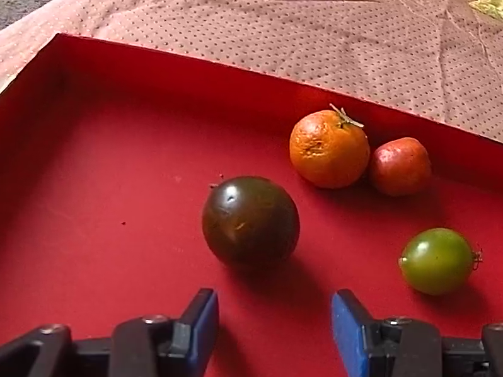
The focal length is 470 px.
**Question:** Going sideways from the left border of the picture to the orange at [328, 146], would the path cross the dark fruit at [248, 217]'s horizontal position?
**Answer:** Yes

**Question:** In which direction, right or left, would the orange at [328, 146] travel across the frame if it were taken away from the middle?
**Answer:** Right

